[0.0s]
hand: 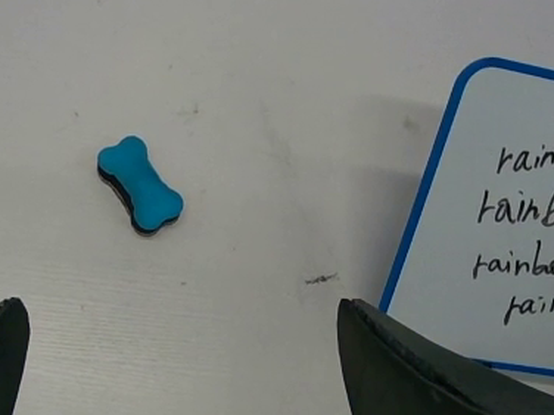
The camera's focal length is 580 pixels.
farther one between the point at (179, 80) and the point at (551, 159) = The point at (179, 80).
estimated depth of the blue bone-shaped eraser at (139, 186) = 41.7 centimeters.
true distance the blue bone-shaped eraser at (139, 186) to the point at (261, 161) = 10.7 centimeters.
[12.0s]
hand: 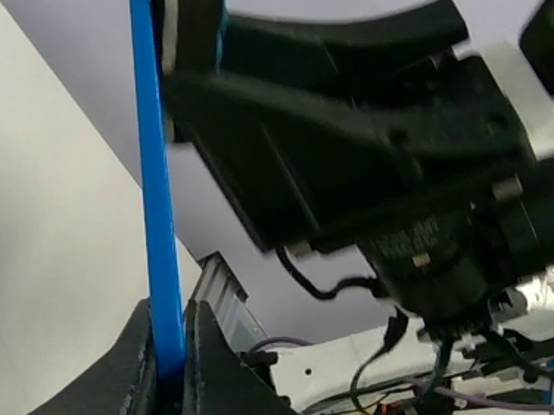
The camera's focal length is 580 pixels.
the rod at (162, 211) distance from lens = 12.0 centimeters.
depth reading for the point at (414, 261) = 27.0 centimeters.
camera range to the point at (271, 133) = 19.5 centimeters.
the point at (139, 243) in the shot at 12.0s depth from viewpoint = 75.6 centimeters.
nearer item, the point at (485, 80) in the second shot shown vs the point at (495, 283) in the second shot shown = The point at (485, 80) in the second shot shown.
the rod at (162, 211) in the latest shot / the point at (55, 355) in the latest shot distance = 48.6 centimeters.
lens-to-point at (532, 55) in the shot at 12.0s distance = 24.1 centimeters.
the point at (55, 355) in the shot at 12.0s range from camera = 54.1 centimeters.
